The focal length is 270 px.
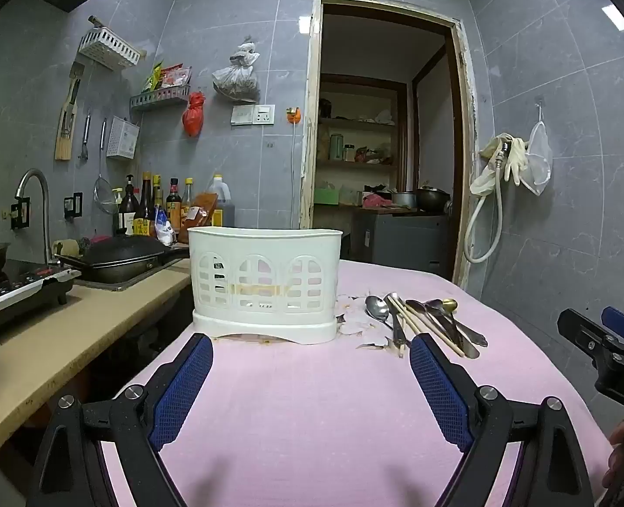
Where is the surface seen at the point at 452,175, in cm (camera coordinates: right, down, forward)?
(85.2, -47.9, 141.6)

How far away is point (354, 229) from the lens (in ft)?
5.83

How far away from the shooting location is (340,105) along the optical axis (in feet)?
7.16

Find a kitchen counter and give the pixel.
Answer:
[67, 340]

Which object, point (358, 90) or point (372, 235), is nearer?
point (372, 235)

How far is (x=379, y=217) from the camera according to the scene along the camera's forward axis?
1.38 m

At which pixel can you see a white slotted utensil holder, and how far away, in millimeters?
[264, 283], 291 millimeters

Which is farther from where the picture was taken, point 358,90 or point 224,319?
point 358,90

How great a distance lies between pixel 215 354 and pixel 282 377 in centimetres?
8.2

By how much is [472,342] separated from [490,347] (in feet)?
0.09

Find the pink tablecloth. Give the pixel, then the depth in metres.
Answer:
[307, 405], 0.194 metres

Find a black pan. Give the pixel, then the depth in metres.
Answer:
(124, 255), 0.522 metres

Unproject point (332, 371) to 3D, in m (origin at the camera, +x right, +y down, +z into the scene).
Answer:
(0.020, 0.117, 0.247)

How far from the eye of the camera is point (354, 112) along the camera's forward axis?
7.190ft

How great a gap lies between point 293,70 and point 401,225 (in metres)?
0.96

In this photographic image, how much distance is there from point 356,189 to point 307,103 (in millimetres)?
1433

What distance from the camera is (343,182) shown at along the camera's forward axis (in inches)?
90.95

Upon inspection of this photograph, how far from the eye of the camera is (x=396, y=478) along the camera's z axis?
118 millimetres

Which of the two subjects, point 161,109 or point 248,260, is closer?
point 248,260

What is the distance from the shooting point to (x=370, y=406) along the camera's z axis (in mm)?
195

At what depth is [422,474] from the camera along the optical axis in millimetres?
119
